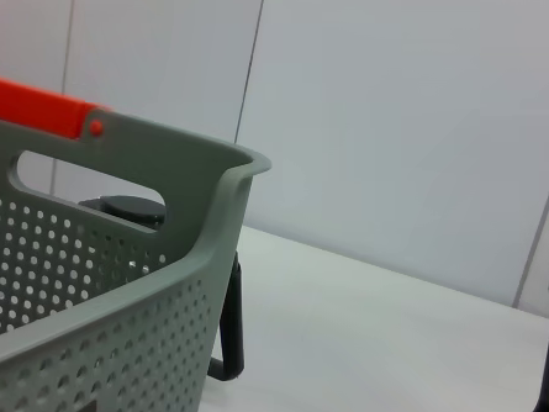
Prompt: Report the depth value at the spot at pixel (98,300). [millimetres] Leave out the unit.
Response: 256

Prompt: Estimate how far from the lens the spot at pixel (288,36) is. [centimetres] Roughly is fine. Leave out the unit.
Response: 94

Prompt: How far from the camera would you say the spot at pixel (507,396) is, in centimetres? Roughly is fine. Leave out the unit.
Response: 63

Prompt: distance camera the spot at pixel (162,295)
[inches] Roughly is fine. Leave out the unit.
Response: 12

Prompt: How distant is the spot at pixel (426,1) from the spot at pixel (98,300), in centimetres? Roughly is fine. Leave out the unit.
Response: 71

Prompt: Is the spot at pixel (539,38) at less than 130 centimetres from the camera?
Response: yes

